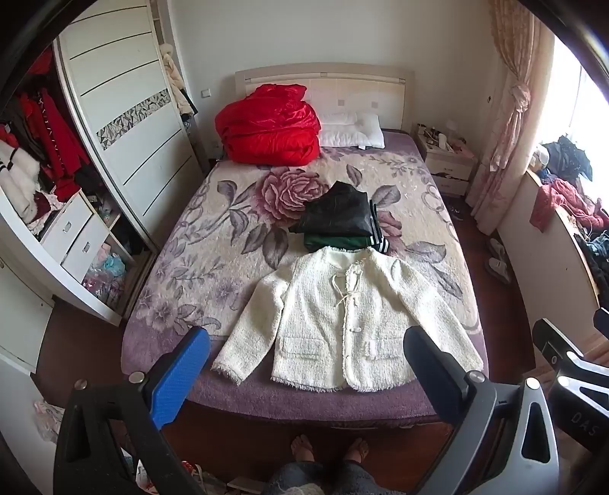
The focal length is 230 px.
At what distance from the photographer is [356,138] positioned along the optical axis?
1.421 m

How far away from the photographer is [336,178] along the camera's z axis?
120.5 centimetres

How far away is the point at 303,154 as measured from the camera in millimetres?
1267

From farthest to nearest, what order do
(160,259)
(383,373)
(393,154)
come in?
(393,154)
(160,259)
(383,373)

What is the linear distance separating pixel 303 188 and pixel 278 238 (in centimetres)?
34.6

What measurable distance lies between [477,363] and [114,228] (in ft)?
7.025

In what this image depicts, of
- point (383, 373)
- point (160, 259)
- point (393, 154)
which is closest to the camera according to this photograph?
point (383, 373)

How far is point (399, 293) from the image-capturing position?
0.745 meters

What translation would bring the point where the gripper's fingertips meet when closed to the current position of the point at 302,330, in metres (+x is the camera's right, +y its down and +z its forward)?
(-0.009, 0.182, 0.580)

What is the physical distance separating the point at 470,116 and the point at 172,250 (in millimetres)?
2835

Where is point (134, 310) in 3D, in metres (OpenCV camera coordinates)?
(-0.741, 0.215, 0.805)

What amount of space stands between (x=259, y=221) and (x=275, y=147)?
1.602 ft

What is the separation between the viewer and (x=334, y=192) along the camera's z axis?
95.9 cm

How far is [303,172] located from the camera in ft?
4.111

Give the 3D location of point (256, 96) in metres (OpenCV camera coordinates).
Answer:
(-0.326, -1.086, 1.246)

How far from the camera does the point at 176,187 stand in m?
1.710

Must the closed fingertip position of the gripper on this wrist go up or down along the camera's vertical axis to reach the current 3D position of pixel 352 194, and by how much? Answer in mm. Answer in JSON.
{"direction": "up", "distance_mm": 308}

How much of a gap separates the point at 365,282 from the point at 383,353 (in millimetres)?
256

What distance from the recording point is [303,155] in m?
1.272

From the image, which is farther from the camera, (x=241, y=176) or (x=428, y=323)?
(x=241, y=176)

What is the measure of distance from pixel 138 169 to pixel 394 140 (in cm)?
189.7

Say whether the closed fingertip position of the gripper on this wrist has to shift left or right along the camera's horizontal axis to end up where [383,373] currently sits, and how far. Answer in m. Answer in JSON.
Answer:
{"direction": "right", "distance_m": 0.229}

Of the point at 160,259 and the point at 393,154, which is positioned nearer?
the point at 160,259

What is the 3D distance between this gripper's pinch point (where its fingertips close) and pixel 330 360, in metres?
0.589

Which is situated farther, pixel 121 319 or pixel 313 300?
pixel 121 319

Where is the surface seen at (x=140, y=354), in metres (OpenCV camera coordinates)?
(-0.642, 0.362, 0.690)

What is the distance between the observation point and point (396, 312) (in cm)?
72.3
